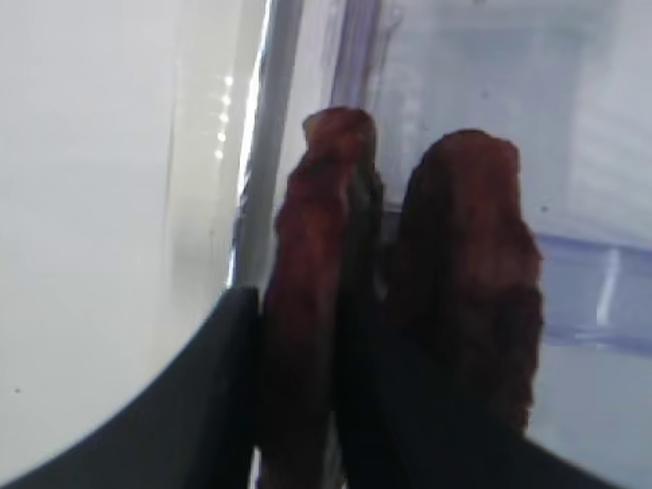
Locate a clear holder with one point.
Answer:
(618,284)

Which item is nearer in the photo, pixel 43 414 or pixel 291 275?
pixel 291 275

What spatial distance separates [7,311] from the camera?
208mm

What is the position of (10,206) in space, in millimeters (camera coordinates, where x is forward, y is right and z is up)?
(200, -97, 12)

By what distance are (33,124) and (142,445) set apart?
0.15 meters

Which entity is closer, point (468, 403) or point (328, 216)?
point (468, 403)

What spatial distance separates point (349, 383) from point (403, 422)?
2.5 centimetres

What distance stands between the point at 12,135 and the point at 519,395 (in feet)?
0.52

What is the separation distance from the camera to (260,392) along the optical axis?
109mm

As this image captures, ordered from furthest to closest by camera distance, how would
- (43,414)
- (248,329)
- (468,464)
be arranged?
1. (43,414)
2. (248,329)
3. (468,464)

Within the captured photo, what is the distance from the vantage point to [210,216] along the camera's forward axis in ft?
0.67

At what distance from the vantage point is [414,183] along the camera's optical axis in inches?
6.82

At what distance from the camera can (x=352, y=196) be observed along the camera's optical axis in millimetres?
128

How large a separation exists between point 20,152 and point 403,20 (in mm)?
122

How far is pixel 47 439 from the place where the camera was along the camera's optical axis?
0.22m

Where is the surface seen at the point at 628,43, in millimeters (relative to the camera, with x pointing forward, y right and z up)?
(197, 90, 60)

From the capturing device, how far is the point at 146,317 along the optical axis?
0.691 feet

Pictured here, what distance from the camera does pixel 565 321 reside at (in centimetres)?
21.9
